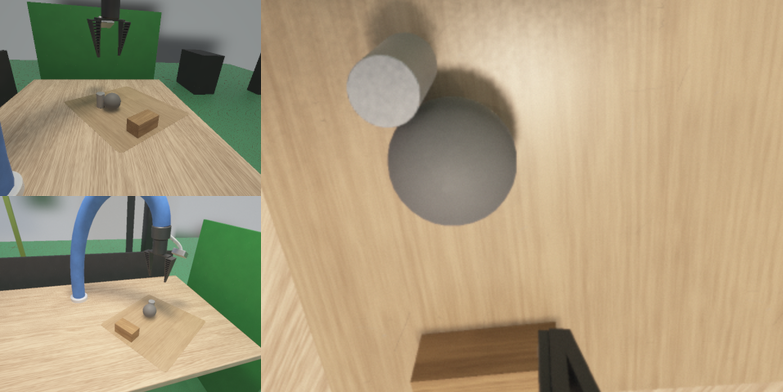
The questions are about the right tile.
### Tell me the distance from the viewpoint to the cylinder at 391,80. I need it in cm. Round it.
Depth: 24 centimetres.

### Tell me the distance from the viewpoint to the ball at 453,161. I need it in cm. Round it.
Depth: 25 centimetres.

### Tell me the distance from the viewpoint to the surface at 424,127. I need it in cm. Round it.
Depth: 25 centimetres.

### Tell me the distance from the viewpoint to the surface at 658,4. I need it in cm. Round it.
Depth: 28 centimetres.

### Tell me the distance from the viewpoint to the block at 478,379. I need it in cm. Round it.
Depth: 33 centimetres.

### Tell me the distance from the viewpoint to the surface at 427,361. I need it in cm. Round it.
Depth: 35 centimetres.

